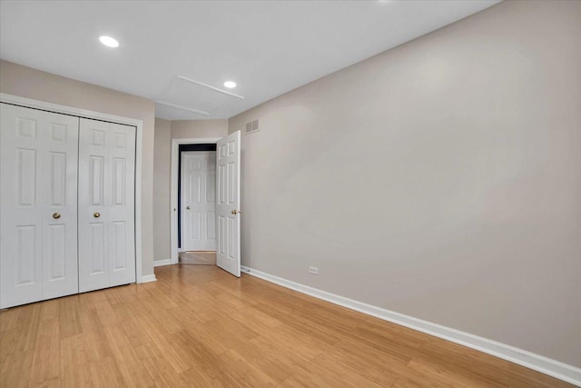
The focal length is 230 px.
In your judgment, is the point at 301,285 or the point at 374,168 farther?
the point at 301,285

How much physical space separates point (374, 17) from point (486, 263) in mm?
2126

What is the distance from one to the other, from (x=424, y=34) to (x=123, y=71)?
10.3 ft

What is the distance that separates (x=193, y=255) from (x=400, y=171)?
438 cm

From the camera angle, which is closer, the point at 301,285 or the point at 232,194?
the point at 301,285

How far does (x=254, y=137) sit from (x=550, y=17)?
3.20 m

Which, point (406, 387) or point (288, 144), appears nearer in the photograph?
point (406, 387)

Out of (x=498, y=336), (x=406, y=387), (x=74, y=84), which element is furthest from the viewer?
(x=74, y=84)

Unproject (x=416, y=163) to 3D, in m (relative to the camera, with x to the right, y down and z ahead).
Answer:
(1.15, -0.28, 2.13)

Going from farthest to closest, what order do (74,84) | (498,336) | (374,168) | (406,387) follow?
1. (74,84)
2. (374,168)
3. (498,336)
4. (406,387)

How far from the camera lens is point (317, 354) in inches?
69.3

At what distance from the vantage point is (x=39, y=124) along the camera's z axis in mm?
2635

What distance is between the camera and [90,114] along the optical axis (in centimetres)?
294

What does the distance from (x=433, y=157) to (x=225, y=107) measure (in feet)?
9.98

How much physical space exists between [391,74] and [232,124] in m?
2.82

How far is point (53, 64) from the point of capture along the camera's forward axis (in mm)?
2502

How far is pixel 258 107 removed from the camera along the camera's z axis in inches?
145

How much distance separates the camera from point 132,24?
194 centimetres

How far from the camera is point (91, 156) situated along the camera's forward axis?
2.96 m

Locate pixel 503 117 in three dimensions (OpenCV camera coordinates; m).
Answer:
(1.58, -0.57, 1.73)

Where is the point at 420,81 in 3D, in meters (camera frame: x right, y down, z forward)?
(1.18, -1.02, 2.11)

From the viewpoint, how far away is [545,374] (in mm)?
1542

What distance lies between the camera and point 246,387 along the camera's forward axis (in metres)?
1.44
